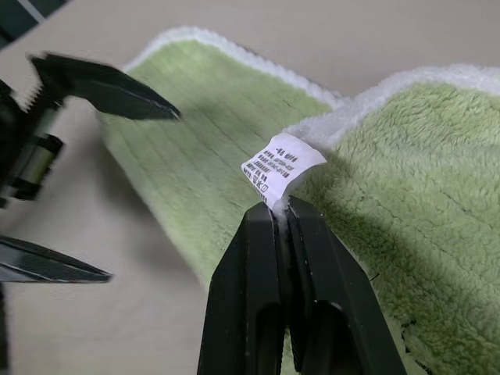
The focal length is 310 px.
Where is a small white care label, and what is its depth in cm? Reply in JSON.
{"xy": [280, 167], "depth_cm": 9.8}
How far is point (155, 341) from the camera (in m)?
0.145
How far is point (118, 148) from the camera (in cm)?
20.9
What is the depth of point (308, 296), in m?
0.060
